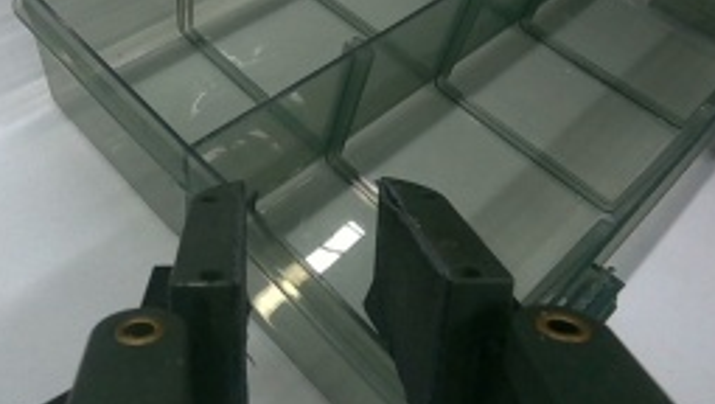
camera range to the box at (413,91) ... 187 mm.
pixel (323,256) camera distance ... 150 mm.
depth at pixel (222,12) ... 191 mm.
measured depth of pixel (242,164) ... 128 mm.
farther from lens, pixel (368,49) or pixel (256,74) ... Pixel (256,74).
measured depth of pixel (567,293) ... 104 mm.
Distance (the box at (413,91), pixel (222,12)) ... 66 mm.
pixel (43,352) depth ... 121 mm.
